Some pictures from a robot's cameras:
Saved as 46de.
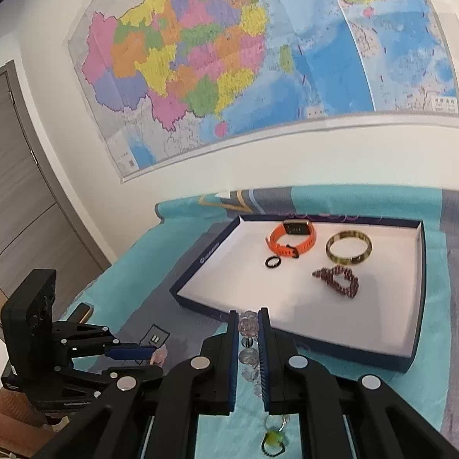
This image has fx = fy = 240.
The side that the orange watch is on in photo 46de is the right.
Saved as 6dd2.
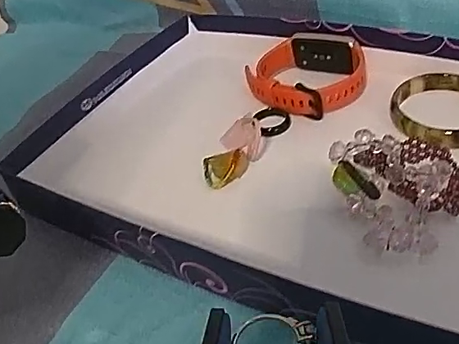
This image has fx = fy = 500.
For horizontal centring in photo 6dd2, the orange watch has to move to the left.
